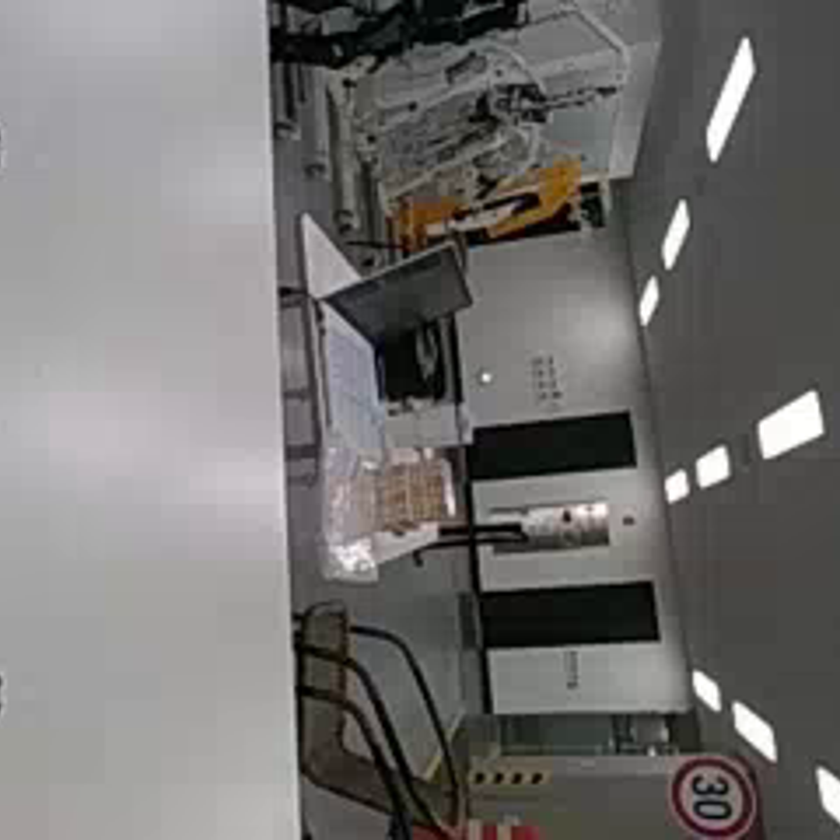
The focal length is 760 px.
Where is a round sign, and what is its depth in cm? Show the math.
Position in the image: (712, 792)
Opposite edges: (673, 798), (754, 798)
Apparent size = 754 - 673 = 81 px
Real size ~ 42.8 cm
Depth = focal length * real size / apparent size = 760 * 42.8 / 81 = 401.6 cm
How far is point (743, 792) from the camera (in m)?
4.212
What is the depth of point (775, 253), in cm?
504.1
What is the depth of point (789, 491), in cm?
527.1
